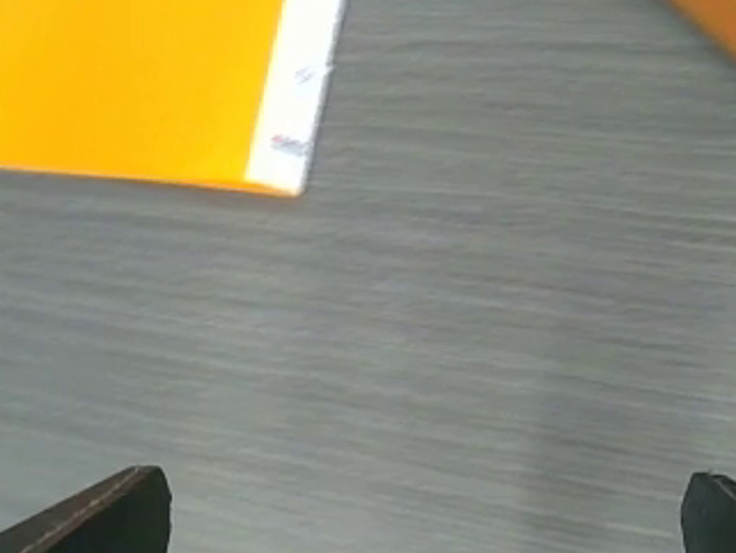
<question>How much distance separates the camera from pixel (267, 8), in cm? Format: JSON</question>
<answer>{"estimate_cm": 41.1}</answer>
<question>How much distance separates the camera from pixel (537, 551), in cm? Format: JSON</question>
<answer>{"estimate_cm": 31.9}</answer>
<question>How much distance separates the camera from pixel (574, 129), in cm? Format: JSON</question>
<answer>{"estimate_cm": 35.2}</answer>
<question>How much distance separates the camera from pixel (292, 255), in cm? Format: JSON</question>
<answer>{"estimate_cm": 39.0}</answer>
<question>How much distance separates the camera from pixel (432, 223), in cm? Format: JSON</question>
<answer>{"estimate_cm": 36.7}</answer>
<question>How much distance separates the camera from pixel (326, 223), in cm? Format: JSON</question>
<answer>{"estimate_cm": 38.7}</answer>
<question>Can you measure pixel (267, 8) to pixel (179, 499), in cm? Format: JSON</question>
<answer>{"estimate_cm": 21.7}</answer>
